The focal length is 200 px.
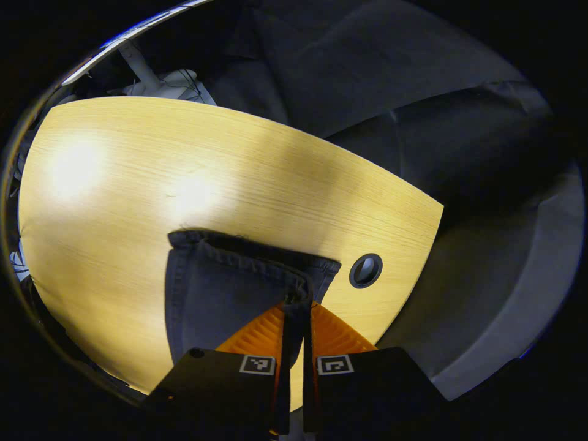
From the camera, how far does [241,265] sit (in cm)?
17.6

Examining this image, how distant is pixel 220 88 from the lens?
710mm

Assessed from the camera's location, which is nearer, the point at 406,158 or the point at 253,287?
the point at 253,287

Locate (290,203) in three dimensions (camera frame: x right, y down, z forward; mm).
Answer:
(-4, -22, 212)

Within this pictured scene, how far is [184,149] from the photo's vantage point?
0.524 ft

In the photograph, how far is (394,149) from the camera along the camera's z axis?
1.662 feet

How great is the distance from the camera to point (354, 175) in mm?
231

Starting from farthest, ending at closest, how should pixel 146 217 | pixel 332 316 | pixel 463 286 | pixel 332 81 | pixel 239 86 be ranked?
pixel 239 86 > pixel 332 81 > pixel 463 286 > pixel 146 217 > pixel 332 316

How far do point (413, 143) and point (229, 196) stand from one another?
53.0 cm

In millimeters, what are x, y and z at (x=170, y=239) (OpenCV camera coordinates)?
(-125, 21, 169)

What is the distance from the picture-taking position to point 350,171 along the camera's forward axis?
0.23 meters

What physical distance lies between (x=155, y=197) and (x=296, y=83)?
2.160ft

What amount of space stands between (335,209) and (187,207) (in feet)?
0.55

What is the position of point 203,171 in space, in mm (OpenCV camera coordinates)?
(-89, -54, 171)

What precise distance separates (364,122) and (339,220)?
0.48m

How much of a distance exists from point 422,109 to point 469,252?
41.8 centimetres

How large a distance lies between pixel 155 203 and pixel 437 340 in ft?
1.74

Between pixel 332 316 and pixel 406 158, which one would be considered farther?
pixel 406 158

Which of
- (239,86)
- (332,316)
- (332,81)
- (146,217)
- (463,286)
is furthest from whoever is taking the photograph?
(239,86)

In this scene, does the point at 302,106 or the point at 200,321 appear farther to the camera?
the point at 302,106

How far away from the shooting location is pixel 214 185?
179 millimetres

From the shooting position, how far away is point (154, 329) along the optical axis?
19.6 centimetres

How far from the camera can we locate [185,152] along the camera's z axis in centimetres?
16.1
